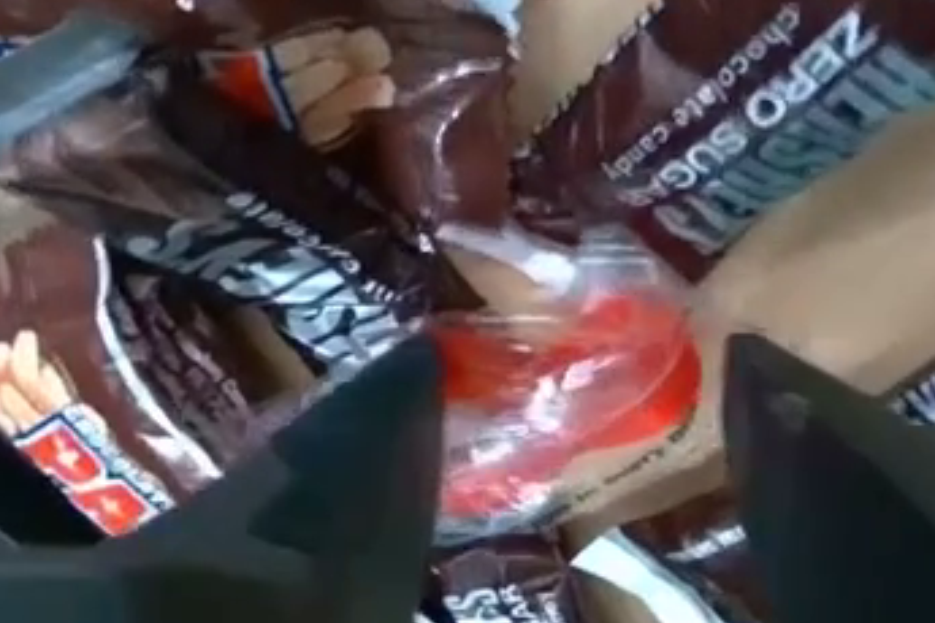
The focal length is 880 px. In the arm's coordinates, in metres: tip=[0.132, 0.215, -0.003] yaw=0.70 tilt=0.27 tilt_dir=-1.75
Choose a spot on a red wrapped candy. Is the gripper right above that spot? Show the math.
Red wrapped candy: pixel (562, 383)
Where the gripper would land: (593, 379)
Offset right in the image ~ -0.004 m
Offset up in the image ~ 0.003 m
Image right, in the arm's axes = (cos(yaw), sin(yaw)) = (cos(0.70), sin(0.70)) = (0.765, 0.644)
Image up, in the arm's axes = (-sin(yaw), cos(yaw)) = (-0.644, 0.765)
Move = offset right * image right + offset up * image up = -0.004 * (0.765, 0.644) + 0.003 * (-0.644, 0.765) = (-0.005, 0.000) m
New position = tip + move = (0.132, 0.215) + (-0.005, 0.000) = (0.127, 0.215) m
Length of the move = sqrt((-0.005)**2 + 0.000**2) = 0.005 m
Lined up (within 0.02 m)? 0.005 < 0.02, so yes
